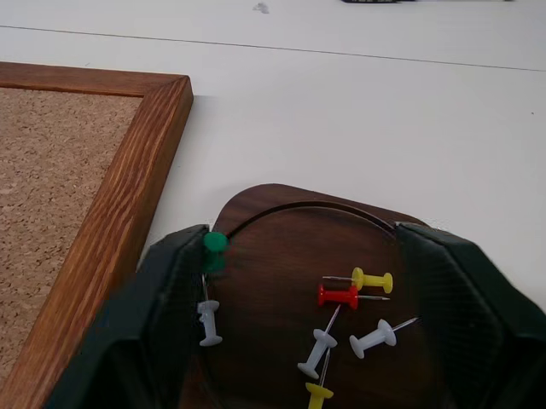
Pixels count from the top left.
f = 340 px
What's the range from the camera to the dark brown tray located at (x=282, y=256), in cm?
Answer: 12.3
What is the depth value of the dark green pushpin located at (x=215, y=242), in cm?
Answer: 10.0
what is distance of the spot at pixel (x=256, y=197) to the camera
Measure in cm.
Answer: 13.6
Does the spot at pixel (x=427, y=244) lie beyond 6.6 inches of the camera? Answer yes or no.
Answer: No
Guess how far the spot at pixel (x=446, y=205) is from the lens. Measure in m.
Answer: 0.150
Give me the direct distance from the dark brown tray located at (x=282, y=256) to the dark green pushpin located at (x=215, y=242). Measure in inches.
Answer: 1.3
